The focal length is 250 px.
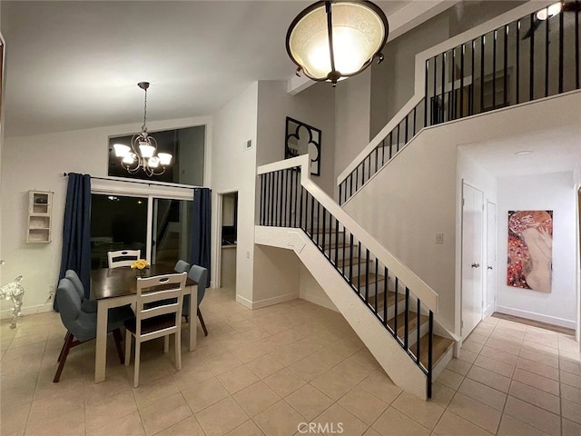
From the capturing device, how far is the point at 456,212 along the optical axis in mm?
2801

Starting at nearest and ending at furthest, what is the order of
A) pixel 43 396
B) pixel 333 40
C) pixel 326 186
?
pixel 333 40 < pixel 43 396 < pixel 326 186

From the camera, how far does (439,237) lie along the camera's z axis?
2916mm

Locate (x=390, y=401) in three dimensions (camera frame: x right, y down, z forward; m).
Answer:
(0.85, 1.56, 2.09)

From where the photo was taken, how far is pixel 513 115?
2.39 m

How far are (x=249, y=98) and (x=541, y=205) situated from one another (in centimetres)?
517

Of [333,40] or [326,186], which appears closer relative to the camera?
[333,40]

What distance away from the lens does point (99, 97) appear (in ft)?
10.4

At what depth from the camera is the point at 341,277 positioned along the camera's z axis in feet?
8.89

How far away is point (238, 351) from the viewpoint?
9.23 ft

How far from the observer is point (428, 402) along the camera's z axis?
2080 millimetres

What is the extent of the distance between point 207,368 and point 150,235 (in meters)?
3.32

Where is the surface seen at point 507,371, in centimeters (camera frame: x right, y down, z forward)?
(226, 159, 256)

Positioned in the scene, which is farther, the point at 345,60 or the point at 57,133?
the point at 57,133

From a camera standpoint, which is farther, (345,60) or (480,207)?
(480,207)

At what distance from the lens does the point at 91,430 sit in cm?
174

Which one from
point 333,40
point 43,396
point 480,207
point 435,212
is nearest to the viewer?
point 333,40

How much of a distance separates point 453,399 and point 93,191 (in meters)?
5.68

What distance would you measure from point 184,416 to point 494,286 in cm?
506

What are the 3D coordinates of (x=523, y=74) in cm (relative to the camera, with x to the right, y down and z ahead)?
(384, -236, 404)

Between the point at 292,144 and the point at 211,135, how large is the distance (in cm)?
200

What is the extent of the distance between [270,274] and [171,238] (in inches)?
96.3

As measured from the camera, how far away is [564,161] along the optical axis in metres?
3.10
